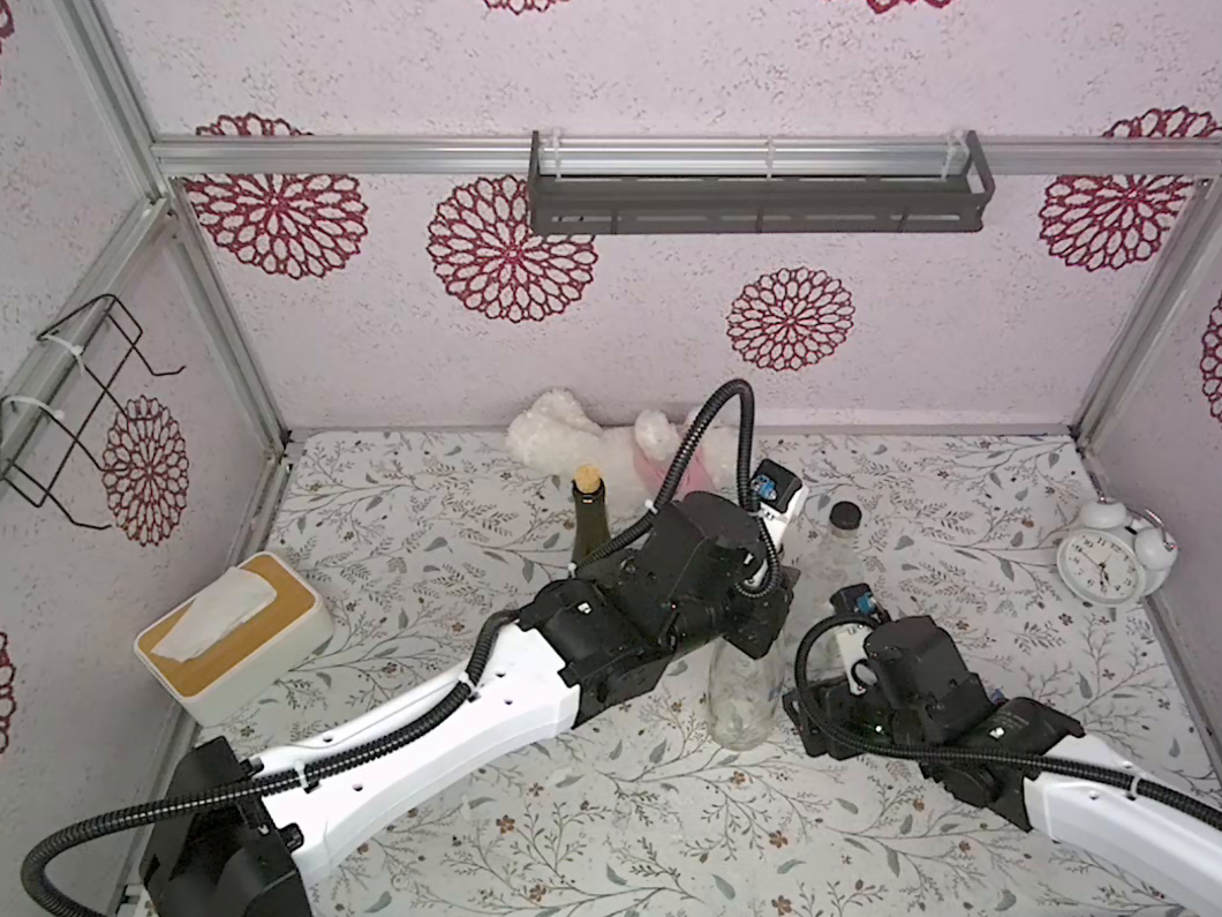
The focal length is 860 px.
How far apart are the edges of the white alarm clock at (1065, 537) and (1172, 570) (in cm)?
11.4
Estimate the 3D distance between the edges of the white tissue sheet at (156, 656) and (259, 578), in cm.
13.3
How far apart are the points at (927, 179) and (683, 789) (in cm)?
72.2
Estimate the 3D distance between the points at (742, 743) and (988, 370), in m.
0.657
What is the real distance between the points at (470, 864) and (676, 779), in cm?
22.6
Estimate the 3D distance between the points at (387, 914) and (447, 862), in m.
0.070
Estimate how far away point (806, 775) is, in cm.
91.8
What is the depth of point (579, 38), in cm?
86.9
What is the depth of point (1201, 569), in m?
0.981
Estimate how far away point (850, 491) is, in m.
1.177
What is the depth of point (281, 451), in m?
1.254
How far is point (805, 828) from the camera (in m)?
0.879
